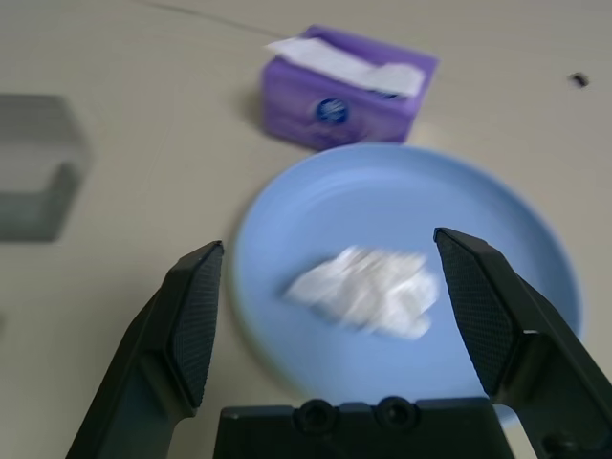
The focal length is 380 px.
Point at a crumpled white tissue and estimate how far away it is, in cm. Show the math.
Position in the image: (373, 289)
Edges: (303, 273), (435, 301)
Span in the image = sqrt((435 - 303)^2 + (301 - 273)^2) = 135 px
Actual span: about 8.0 cm
Distance from the camera = focal length * actual span / span in the image = 380 * 8.0 / 135 = 22.5 cm
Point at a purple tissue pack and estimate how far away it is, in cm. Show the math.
Position in the image: (348, 90)
Edges: (262, 73), (416, 114)
Span in the image = sqrt((416 - 262)^2 + (114 - 73)^2) = 159 px
Actual span: about 12.1 cm
Distance from the camera = focal length * actual span / span in the image = 380 * 12.1 / 159 = 28.9 cm
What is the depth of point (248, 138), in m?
0.32
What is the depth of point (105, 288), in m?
0.22
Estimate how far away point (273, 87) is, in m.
0.30
